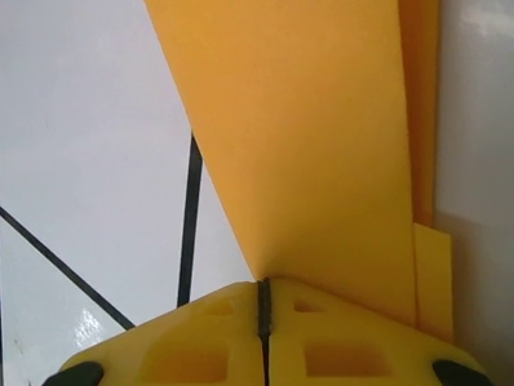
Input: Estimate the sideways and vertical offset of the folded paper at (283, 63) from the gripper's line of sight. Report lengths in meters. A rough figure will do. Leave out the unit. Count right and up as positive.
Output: 0.00, 0.04
